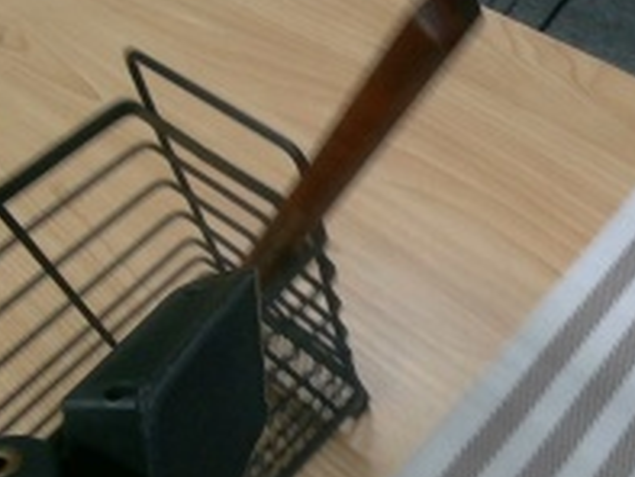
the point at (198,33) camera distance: 0.443 m.
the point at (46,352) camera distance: 0.319 m.
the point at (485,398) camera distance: 0.275 m.
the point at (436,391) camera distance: 0.280 m.
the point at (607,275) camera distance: 0.300 m.
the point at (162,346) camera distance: 0.076 m.
